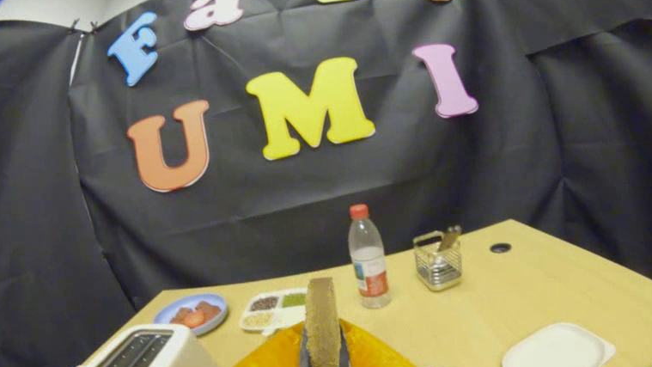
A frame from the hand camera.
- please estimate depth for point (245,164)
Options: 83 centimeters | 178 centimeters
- 83 centimeters
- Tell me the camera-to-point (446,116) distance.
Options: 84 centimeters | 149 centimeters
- 84 centimeters
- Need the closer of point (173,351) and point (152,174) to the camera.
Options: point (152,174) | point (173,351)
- point (173,351)
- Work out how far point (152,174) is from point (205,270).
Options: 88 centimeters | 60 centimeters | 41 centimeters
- 41 centimeters
